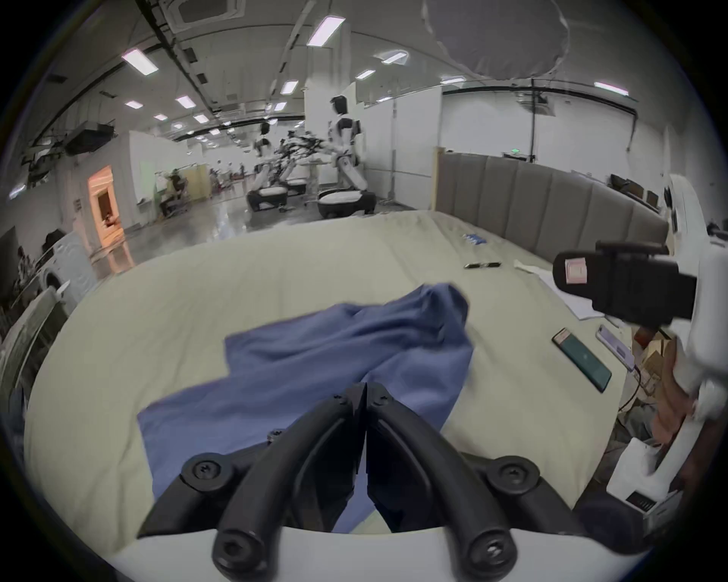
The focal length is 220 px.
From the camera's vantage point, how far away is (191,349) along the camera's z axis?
0.29m

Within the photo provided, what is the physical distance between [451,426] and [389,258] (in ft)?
1.49

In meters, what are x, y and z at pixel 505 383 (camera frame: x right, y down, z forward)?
(0.208, 0.135, 0.255)

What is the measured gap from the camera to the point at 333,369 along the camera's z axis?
0.26m

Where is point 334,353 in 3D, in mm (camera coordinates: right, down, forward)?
(-39, 79, 270)

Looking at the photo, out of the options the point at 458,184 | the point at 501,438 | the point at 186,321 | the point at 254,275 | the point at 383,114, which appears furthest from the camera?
the point at 383,114

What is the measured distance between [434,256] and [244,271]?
538mm

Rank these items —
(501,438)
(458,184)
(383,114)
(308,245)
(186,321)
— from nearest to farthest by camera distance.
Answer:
(501,438) → (186,321) → (308,245) → (458,184) → (383,114)

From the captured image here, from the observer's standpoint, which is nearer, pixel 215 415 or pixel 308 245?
pixel 215 415

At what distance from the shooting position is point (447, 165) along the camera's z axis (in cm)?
93.9

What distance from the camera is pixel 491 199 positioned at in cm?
77.3

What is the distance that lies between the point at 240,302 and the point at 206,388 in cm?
21.7

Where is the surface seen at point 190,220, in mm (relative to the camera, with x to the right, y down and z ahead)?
(-3759, -1544, 3488)

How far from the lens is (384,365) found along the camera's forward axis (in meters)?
0.25

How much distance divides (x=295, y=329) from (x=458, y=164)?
1.05 m

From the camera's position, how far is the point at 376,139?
3.15 meters

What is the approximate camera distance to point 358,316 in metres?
0.35

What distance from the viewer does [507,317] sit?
1.238ft

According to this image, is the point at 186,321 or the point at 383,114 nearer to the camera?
the point at 186,321

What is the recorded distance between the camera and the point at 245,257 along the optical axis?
1.979 ft

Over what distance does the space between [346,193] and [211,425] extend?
2536 mm

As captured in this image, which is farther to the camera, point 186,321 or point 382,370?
point 186,321

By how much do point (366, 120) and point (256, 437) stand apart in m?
4.55
